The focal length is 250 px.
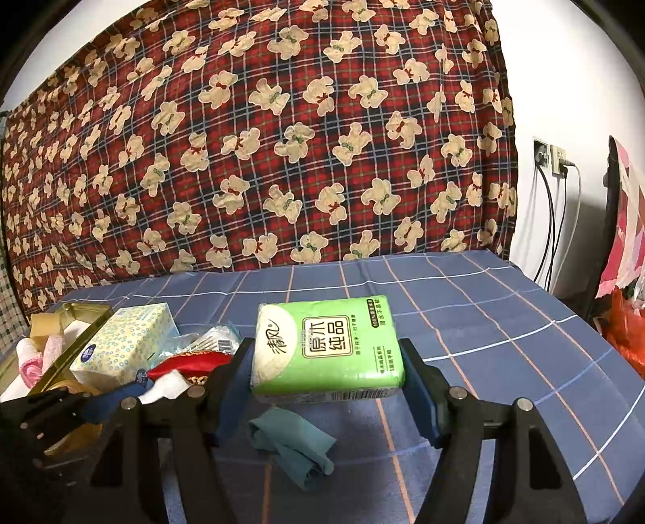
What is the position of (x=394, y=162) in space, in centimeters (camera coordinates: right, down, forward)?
(12.9, -21.7, 41.8)

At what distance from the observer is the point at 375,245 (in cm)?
49.1

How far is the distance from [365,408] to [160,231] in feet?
1.59

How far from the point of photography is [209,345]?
22.8 centimetres

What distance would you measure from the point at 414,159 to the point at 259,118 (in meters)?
0.30

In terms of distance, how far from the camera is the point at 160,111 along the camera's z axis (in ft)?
1.02

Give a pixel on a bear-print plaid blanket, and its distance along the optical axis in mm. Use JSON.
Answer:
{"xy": [281, 141], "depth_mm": 383}

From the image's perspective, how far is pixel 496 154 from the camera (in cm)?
38.3

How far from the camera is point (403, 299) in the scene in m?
0.34

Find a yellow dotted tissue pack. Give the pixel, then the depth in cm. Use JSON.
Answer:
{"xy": [124, 346], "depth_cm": 17.6}

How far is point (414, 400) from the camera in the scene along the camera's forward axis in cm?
8.3

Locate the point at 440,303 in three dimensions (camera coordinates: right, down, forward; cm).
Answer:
(16.2, 3.7, 32.0)

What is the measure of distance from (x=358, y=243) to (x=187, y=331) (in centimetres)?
34.9

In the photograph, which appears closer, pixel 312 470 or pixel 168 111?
pixel 312 470

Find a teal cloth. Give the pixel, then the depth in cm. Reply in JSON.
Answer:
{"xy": [294, 443], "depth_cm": 13.3}

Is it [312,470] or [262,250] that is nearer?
[312,470]

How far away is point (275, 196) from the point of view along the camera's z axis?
43.5 centimetres

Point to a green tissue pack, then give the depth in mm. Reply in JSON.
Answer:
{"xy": [329, 348], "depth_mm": 105}

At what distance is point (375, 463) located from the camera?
0.14 m

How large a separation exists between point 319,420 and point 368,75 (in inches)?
20.76
